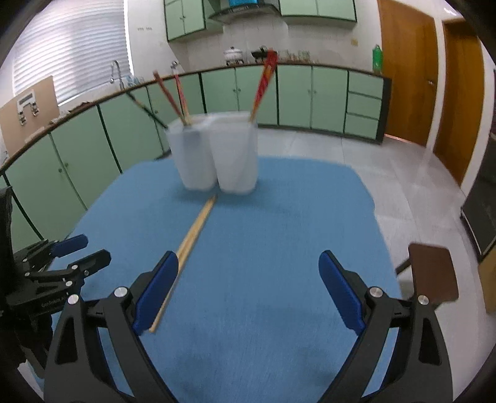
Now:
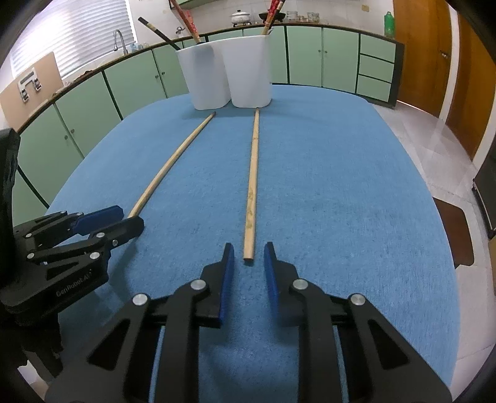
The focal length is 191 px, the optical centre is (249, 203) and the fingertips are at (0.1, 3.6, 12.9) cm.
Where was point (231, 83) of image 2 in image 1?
[218, 169]
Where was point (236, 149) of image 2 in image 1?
[223, 254]
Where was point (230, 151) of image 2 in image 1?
[217, 255]
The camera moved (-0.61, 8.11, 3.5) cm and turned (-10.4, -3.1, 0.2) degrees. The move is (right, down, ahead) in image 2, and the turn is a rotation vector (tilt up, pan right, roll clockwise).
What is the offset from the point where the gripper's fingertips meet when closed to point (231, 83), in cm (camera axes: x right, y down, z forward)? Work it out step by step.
Match in image 1: (218, 169)
Lens distortion: too large to triangulate
Estimated depth ≈ 26.3 cm
Right of the camera ≈ -2.8 cm
Down from the camera ≈ -19.3 cm
From the fingertips = (right, down, depth) - fingertips = (-2.8, -19.3, 26.3) - (0.1, 3.6, 12.9) = (-2.9, -22.9, 13.4) cm
Between the fingers? no
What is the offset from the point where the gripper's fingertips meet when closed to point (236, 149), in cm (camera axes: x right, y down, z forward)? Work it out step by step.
Match in image 1: (223, 254)
Lens distortion: small
Corrected for the turn = (223, 254) rotated by (10.4, 3.1, -0.2) degrees = (234, 218)
Disparity in y = 218 - 149 = 69 px
Pixels from centre = 218 - 203 = 15 px
Depth = (focal length · move down - pixels from centre · move ahead) / disparity = (191 · 8.11 - 15 · 3.5) / 69 = (1549.01 - 52.5) / 69 = 1496.51 / 69 = 21.7 cm
Right of the camera ≈ -1.4 cm
Down from the camera ≈ -6.3 cm
From the fingertips = (right, down, depth) - fingertips = (-1.4, -6.3, 21.7) - (0.1, 3.6, 12.9) = (-1.5, -9.9, 8.8) cm
Between the fingers? no
